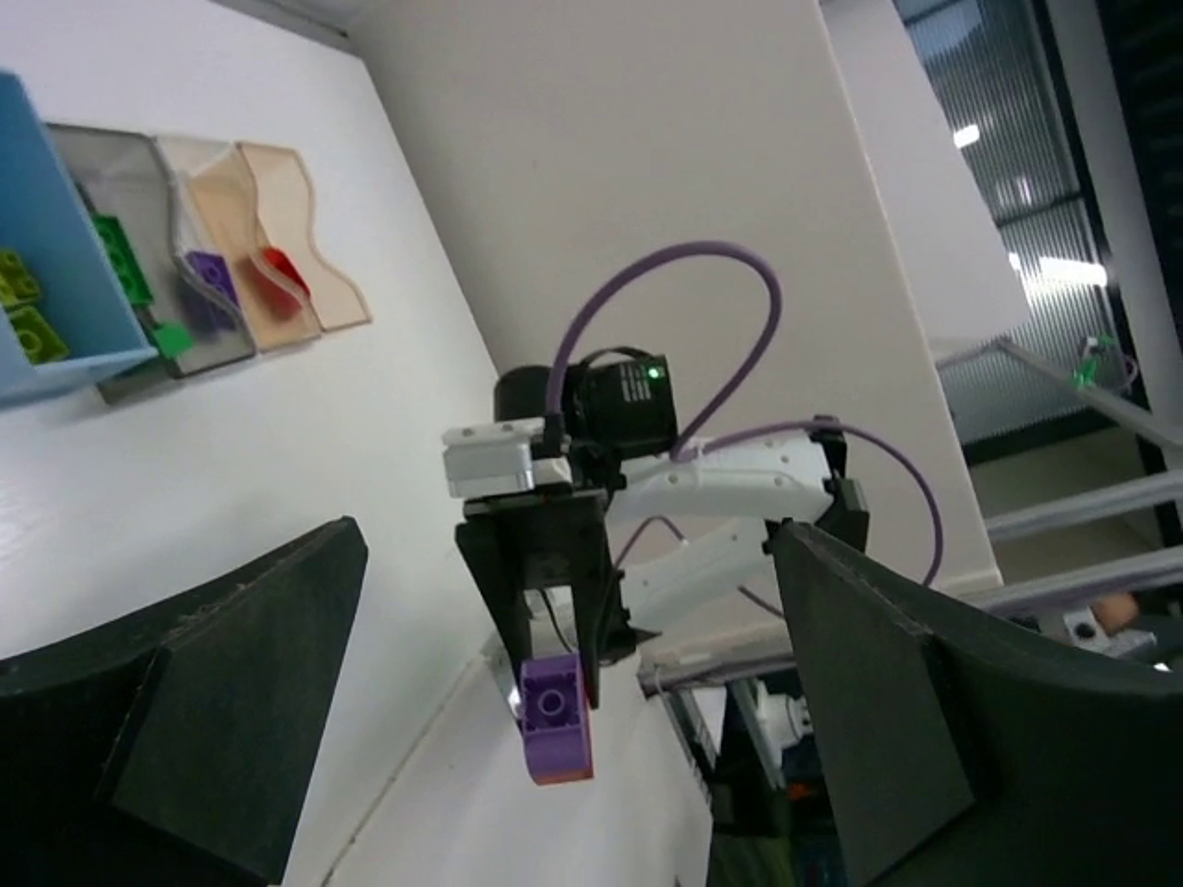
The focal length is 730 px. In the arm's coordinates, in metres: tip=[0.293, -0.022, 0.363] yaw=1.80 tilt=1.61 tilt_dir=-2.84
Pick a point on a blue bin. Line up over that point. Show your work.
Blue bin: pixel (65, 222)
Spot straight below the gripper: left of the image
Error right in the image ≈ -0.074 m, after correcting for the viewing angle (in raw pixels, the point is right of the landing spot)
Error up in the image ≈ 0.289 m
Image right, in the arm's axes = (cos(yaw), sin(yaw)) = (cos(1.80), sin(1.80)) = (-0.227, 0.974)
Image up, in the arm's axes = (-sin(yaw), cos(yaw)) = (-0.974, -0.227)
Move = error right * image right + error up * image up = -0.074 * (-0.227, 0.974) + 0.289 * (-0.974, -0.227) = (-0.265, -0.138) m
New position = tip + move = (0.293, -0.022) + (-0.265, -0.138) = (0.028, -0.160) m
Distance to move = sqrt((-0.265)^2 + (-0.138)^2) = 0.299 m
Lined up to begin with (within 0.02 m)? 0.299 >= 0.02, so no
